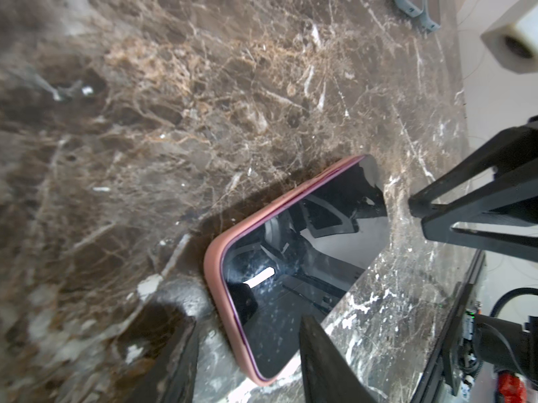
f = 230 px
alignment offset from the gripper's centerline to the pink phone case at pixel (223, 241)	Left by 1.0 cm; up by 3.0 cm.
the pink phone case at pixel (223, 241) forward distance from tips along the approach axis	1.8 cm.
